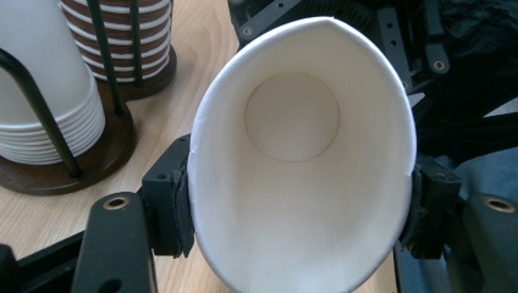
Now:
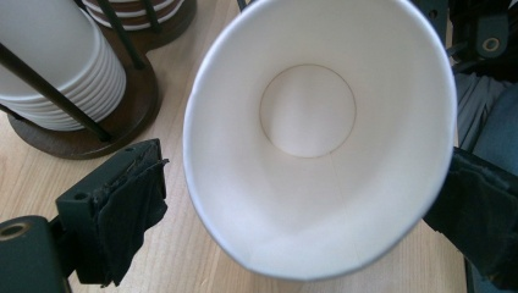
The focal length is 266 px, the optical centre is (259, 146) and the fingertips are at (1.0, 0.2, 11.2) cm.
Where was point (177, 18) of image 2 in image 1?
[158, 78]
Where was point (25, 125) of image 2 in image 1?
out of view
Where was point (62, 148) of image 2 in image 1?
[26, 181]
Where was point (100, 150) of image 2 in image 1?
[69, 186]
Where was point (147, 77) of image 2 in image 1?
[125, 123]
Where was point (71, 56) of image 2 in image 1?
[69, 95]
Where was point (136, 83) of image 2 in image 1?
[113, 127]
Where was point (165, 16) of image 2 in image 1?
[149, 74]
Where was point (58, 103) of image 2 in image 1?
[50, 133]
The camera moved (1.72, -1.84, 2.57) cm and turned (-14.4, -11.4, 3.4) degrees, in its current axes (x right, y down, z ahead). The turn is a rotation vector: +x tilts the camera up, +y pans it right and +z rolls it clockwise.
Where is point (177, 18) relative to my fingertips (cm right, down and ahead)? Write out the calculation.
In image 1: (158, 78)
Lens distortion: small
Corrected for the turn = (158, 78) rotated by (14.4, 11.4, -3.4) degrees = (203, 12)
Shift in x = 203 − 177 = 26 px
Pixels from centre = 203 − 259 = -56 px
Depth = (focal length × move right − pixels from centre × move ahead) ÷ shift = (266 × 1.72 − (-56) × 2.57) ÷ 26 = (457.52 − (-143.92)) ÷ 26 = 601.44 ÷ 26 = 23.1 cm
Right of the camera = (x − centre x) × depth ÷ focal length = (177 − 259) × 23.1 ÷ 266 = -7.1 cm
Down from the camera = (y − centre y) × depth ÷ focal length = (18 − 146) × 23.1 ÷ 266 = -11.1 cm
From the fingertips = (right, down, depth) − fingertips = (-7.1, -11.1, 23.1) − (1.0, 0.2, 11.2) = (-8.1, -11.3, 11.9) cm
Between the fingers? no
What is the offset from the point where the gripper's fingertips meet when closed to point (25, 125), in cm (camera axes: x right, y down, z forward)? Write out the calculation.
In image 1: out of view, so can't triangulate
Depth by eye ≈ 19.0 cm
Right of the camera ≈ -16.9 cm
Down from the camera ≈ -1.6 cm
From the fingertips = (right, down, depth) − fingertips = (-16.9, -1.6, 19.0) − (1.0, 0.2, 11.2) = (-17.9, -1.8, 7.8) cm
Between the fingers? no
